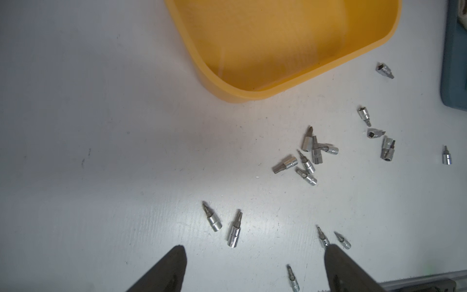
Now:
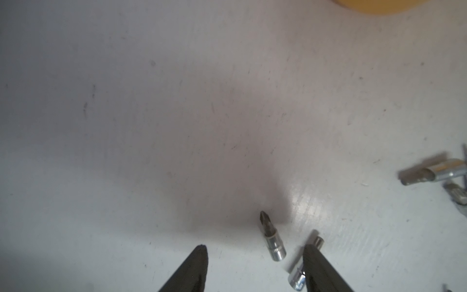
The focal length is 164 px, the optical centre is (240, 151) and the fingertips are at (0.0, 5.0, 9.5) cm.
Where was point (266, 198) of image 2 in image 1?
[205, 195]
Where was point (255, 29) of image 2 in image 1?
[184, 110]
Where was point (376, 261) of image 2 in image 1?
[276, 220]
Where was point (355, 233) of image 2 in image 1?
[260, 206]
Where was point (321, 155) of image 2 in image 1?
[231, 166]
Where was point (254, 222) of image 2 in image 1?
[200, 212]
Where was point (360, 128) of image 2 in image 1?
[246, 149]
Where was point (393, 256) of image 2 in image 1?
[284, 215]
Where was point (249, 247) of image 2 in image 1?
[199, 229]
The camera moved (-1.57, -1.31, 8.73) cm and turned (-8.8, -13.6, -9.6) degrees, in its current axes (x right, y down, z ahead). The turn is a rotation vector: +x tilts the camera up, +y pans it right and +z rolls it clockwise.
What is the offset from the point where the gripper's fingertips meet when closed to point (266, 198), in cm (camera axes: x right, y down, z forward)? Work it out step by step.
Same point in image 1: (205, 195)
Lens distortion: small
With the camera's turn undone = (205, 195) rotated by (8.8, 13.6, 9.6) degrees = (240, 165)
Disparity in y = 165 - 198 = -33 px
Pixels from centre = 165 - 151 = 14 px
Depth = (focal length × move down - pixels from centre × move ahead) / disparity = (164 × (-1.31) - 14 × 8.73) / (-33) = (-214.84 - 122.22) / (-33) = -337.06 / (-33) = 10.2 cm
Right of the camera ≈ 1.6 cm
Down from the camera ≈ 2.7 cm
Offset = (right, down, depth) - fingertips = (1.6, 2.7, 10.2) - (0.0, 5.0, 9.5) = (1.6, -2.3, 0.7) cm
Between the fingers? no
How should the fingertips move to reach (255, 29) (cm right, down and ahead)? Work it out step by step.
Same point in image 1: (184, 110)
Lens distortion: small
With the camera's turn undone = (184, 110) rotated by (8.8, 13.6, 9.6) degrees = (233, 79)
Disparity in y = 79 - 29 = 50 px
Pixels from centre = 79 - 151 = -72 px
Depth = (focal length × move down - pixels from centre × move ahead) / disparity = (164 × (-1.31) - (-72) × 8.73) / 50 = (-214.84 - (-628.56)) / 50 = 413.72 / 50 = 8.3 cm
Right of the camera ≈ 0.8 cm
Down from the camera ≈ -5.8 cm
Offset = (right, down, depth) - fingertips = (0.8, -5.8, 8.3) - (0.0, 5.0, 9.5) = (0.8, -10.8, -1.2) cm
Between the fingers? no
